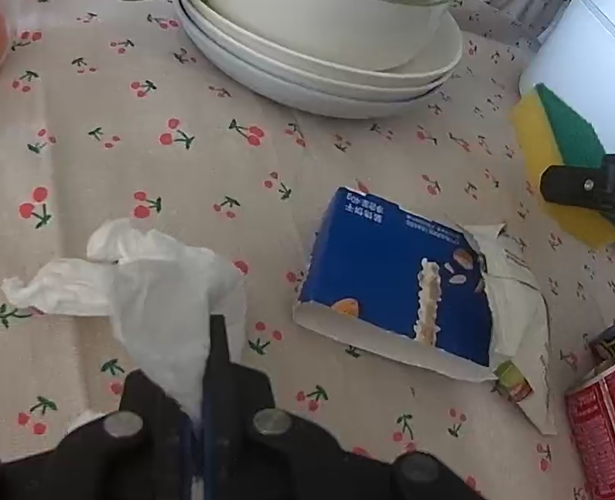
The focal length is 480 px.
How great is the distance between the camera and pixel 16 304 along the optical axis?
0.444ft

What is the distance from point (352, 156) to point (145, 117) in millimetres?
107

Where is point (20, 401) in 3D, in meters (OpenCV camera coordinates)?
(-0.085, 0.049, 0.123)

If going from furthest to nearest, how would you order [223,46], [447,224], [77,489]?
1. [447,224]
2. [223,46]
3. [77,489]

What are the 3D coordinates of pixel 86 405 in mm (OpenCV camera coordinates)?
(-67, 50, 132)

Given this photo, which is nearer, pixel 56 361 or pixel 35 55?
pixel 56 361

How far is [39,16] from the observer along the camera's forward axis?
0.660 feet

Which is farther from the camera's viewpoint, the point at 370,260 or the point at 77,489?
the point at 370,260

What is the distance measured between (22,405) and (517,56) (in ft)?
1.576

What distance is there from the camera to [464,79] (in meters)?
0.354

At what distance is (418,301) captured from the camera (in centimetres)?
17.9

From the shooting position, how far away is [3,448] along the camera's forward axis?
0.113 meters

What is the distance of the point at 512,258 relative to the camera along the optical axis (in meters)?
0.177

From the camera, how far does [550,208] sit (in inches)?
9.04

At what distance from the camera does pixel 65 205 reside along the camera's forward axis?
162 millimetres

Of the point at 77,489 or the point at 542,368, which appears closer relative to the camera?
the point at 77,489

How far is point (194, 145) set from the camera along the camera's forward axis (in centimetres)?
20.3

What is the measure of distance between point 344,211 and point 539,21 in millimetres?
444

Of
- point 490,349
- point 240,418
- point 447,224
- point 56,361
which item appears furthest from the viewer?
point 447,224

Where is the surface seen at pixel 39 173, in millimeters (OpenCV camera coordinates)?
(-104, -29, 163)

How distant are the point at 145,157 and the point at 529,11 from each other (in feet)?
1.514

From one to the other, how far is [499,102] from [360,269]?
10.41 inches

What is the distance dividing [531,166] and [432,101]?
9.0 centimetres
